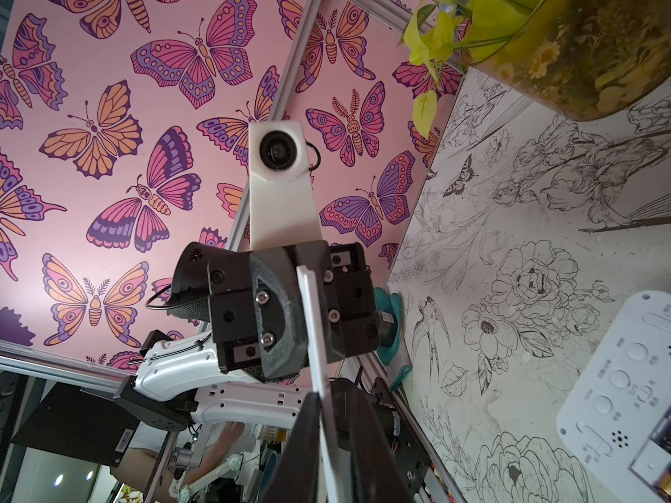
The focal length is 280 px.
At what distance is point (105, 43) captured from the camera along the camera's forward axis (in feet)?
1.889

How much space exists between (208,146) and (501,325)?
667 millimetres

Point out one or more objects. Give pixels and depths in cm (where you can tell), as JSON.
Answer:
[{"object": "plate", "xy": [314, 331]}, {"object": "alarm", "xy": [618, 378], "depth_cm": 21.9}]

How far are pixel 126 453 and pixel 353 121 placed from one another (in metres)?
0.973

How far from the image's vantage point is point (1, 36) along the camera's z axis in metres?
0.552

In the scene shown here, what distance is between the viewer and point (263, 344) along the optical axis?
5.87 inches

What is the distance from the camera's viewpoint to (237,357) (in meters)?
0.154

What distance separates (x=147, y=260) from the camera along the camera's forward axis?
2.202ft

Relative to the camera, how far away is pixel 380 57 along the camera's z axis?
70.5cm

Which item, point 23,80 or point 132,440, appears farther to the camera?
point 132,440

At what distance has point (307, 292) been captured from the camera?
9.5 cm

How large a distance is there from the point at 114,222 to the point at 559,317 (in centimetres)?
83.1

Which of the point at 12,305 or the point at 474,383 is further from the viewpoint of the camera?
the point at 12,305

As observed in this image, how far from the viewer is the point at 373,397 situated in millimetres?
585

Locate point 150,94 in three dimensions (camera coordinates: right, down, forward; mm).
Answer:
(-405, -320, 611)

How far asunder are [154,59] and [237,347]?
27.86 inches

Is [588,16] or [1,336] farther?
[1,336]

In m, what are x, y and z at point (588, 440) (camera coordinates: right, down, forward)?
(0.198, 0.138, 0.225)
